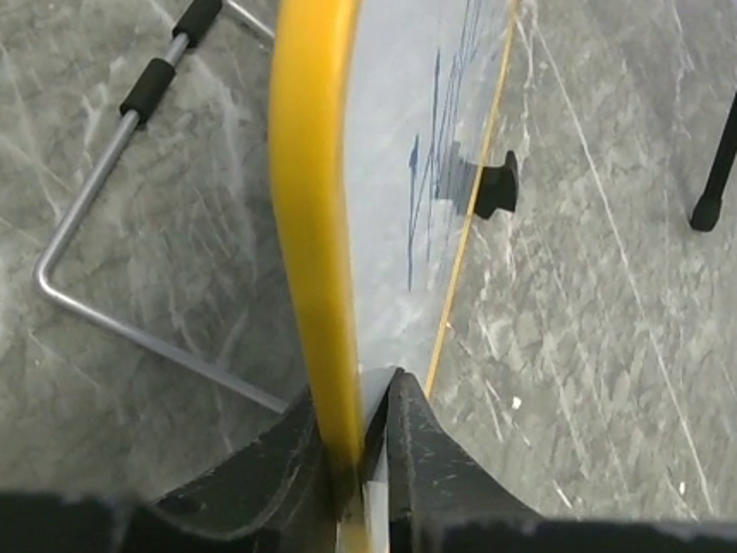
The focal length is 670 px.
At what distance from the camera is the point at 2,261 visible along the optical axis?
21.5 cm

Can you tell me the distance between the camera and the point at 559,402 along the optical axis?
34.5 centimetres

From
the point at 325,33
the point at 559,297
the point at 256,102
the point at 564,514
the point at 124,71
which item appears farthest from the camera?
the point at 559,297

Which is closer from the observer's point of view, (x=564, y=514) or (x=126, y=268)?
(x=126, y=268)

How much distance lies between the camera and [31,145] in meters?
0.23

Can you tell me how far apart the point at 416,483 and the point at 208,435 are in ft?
0.55

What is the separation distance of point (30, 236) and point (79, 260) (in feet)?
0.05

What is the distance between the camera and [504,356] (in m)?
0.33

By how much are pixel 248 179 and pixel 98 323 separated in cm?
8.6

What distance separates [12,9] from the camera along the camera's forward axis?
0.798 ft

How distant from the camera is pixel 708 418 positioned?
1.395 feet

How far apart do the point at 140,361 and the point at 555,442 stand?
210 mm

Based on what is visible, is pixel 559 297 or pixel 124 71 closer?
pixel 124 71

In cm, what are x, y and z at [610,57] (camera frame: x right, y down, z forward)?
(17.9, -16.2, 49.6)

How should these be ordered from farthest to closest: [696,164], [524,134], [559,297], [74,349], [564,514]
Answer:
[696,164], [524,134], [559,297], [564,514], [74,349]

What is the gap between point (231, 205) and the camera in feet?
0.88

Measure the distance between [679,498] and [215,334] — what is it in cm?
29.4

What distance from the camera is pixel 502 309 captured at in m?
0.34

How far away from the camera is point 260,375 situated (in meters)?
0.25

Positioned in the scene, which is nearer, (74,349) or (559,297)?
(74,349)

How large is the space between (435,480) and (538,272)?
299 mm

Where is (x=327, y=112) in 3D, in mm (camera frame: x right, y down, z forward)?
(-4, -17, 71)

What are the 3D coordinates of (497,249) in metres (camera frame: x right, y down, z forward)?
(0.068, -0.014, 0.354)
